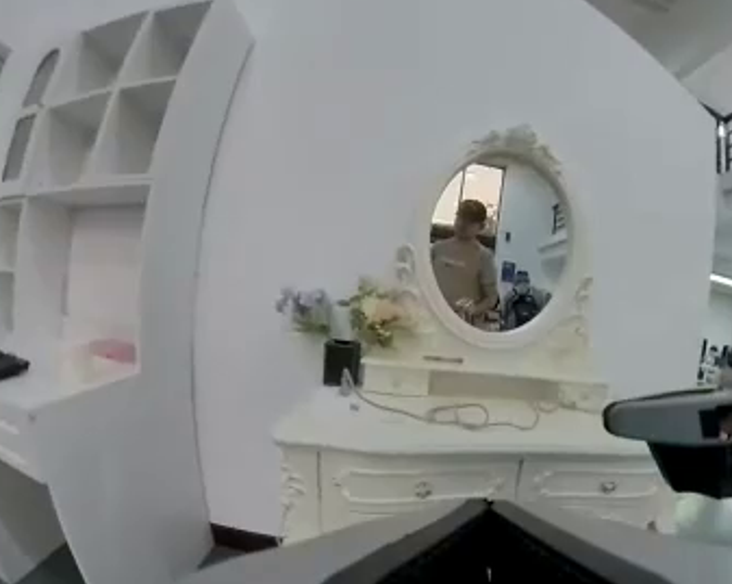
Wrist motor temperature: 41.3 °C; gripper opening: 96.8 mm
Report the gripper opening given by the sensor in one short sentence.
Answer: The gripper opening reads 96.8 mm.
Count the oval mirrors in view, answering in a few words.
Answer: Just one mirror.
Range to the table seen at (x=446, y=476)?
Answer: 60.7 centimeters
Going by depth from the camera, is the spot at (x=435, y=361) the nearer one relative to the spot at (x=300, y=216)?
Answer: yes
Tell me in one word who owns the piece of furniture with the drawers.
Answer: Unknown
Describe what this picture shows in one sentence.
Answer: A white room with an ornate cream dressing table and oval mirror reflecting a person, next to a white shelving unit, with dark gripper parts at the edge of the view.
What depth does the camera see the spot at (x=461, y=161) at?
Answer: 108.7 centimeters
